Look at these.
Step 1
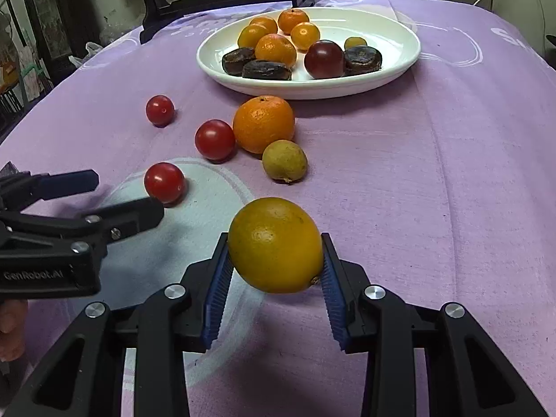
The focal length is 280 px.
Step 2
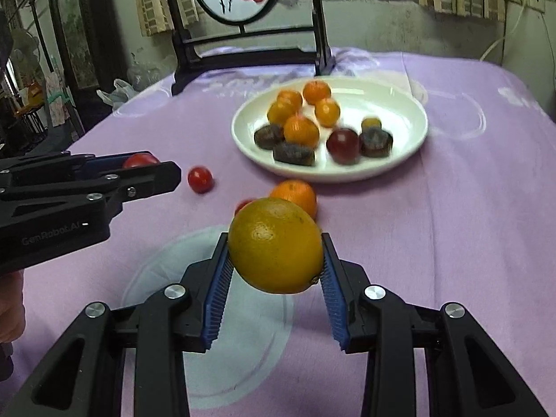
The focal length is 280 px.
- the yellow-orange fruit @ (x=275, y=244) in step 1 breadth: 1.4in.
